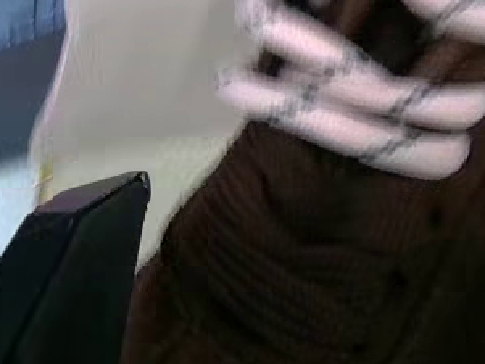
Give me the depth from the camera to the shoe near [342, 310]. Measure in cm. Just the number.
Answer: 9.9
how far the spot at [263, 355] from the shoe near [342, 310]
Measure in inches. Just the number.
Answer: 0.6
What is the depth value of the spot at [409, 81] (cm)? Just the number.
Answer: 9.4
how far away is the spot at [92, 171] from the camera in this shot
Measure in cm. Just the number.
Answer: 27.4
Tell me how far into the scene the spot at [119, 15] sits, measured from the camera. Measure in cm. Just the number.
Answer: 31.8
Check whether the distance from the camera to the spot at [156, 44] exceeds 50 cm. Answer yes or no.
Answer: No.
